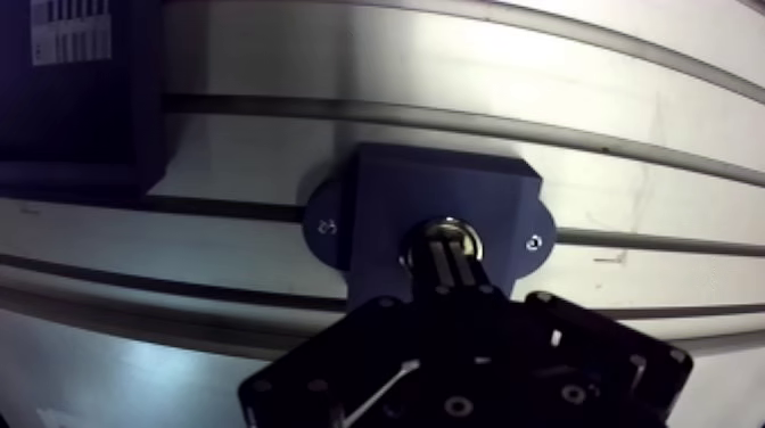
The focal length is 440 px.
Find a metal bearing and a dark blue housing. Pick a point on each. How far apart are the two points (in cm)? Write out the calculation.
Metal bearing: at (452, 224), depth ~ 17.3 cm
Dark blue housing: at (444, 188), depth ~ 16.9 cm
Gap across the image ~ 1.5 cm
Depth gap = 17.3 - 16.9 = 0.4 cm
Distance = sqrt(gap across the image**2 + depth gap**2) = sqrt(1.5**2 + 0.4**2) = 1.6 cm
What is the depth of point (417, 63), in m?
0.17
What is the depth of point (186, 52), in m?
0.17
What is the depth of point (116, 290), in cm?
22.2
